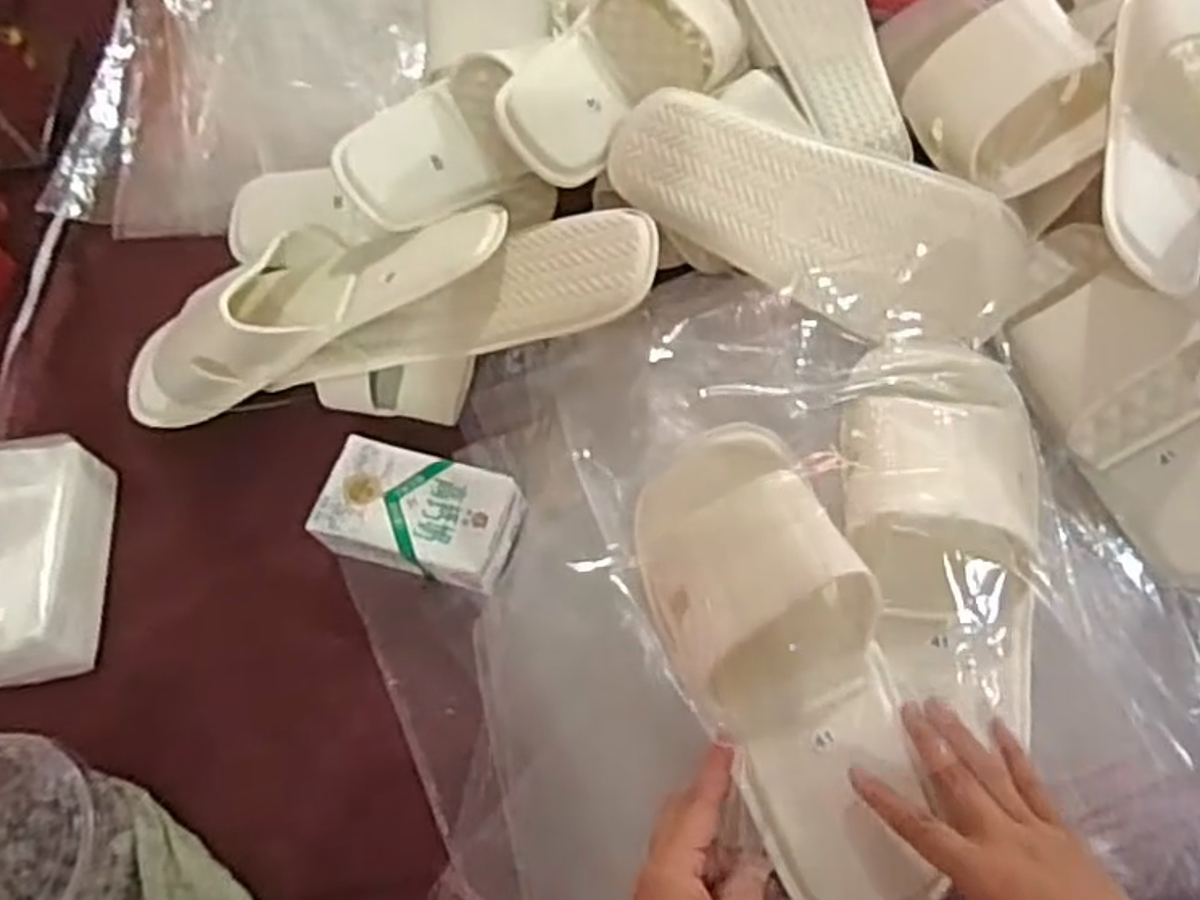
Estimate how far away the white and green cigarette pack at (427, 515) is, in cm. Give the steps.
Edge pixels: (322, 488), (516, 540)
True size ~ 12.3 cm
Size in the image = sqrt((516 - 322)**2 + (540 - 488)**2) = 201 px
Focal length ~ 930 px
Depth = focal length * true size / size in the image = 930 * 12.3 / 201 = 56.9 cm
